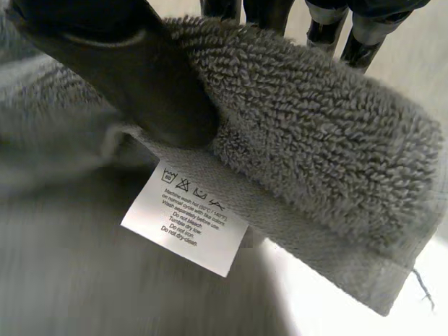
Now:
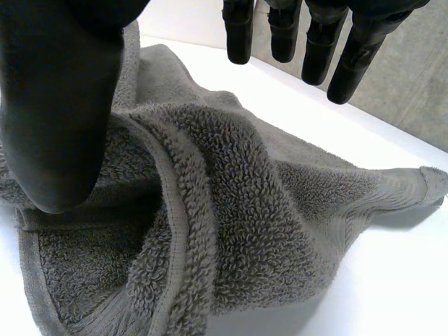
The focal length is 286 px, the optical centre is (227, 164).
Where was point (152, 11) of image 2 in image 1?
out of view
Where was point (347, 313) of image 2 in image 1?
out of view
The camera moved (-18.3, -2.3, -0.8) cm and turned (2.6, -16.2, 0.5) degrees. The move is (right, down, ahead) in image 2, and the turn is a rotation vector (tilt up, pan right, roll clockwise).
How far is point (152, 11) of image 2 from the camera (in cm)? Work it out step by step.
In image 1: out of view, so can't triangulate
Depth ≈ 75.9 cm
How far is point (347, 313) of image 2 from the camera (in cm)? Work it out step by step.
In image 1: out of view, so can't triangulate
Depth ≈ 16.1 cm
